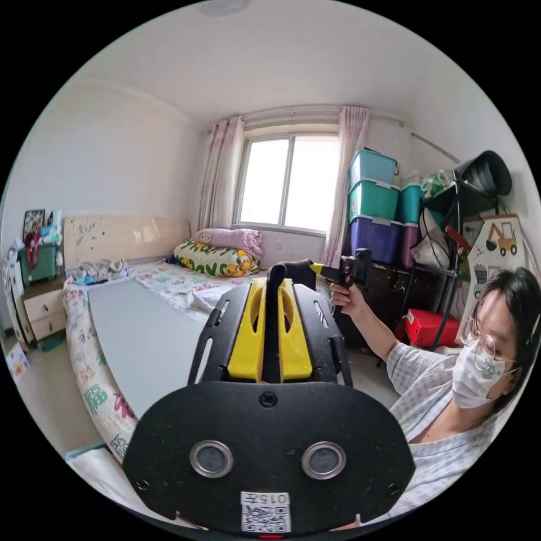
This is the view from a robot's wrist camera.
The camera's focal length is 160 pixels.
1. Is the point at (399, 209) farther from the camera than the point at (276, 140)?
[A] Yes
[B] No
B
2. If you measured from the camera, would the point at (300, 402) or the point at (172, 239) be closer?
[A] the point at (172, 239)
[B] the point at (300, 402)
B
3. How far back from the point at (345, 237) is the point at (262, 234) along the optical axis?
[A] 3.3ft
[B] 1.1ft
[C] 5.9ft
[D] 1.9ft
D
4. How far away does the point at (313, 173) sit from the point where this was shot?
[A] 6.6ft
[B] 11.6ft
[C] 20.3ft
A
